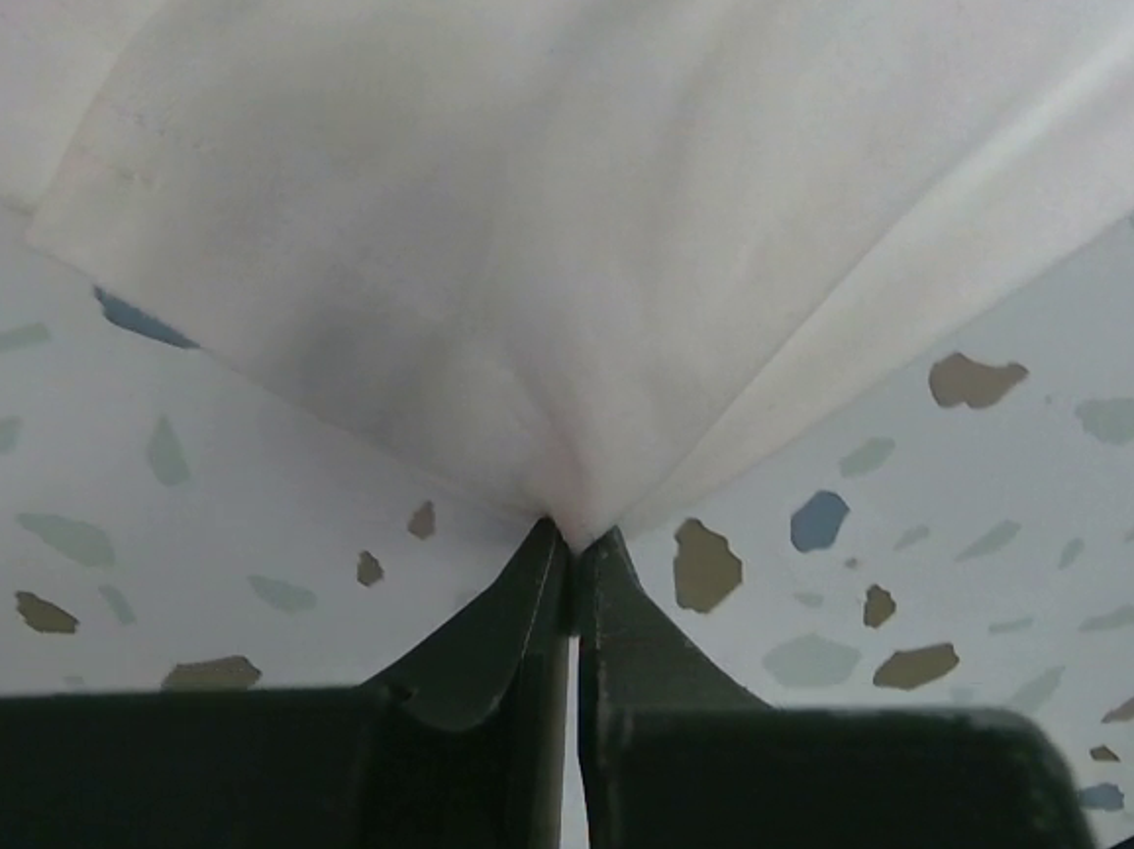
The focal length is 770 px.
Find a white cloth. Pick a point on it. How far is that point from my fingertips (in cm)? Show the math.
Where the fingertips would meet: at (578, 534), depth ≈ 14.8 cm
White cloth: at (571, 214), depth ≈ 11.9 cm
Ahead = object depth - fingertip depth = 11.9 - 14.8 = -2.9 cm
Right of the fingertips ≈ 0.1 cm
Down from the fingertips ≈ -5.4 cm
Total distance = sqrt(ahead^2 + right^2 + down^2) = sqrt((-2.9)^2 + 0.1^2 + (-5.4)^2) = 6.1 cm
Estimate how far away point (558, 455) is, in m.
0.142
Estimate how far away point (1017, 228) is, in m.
0.126
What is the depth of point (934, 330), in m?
0.135
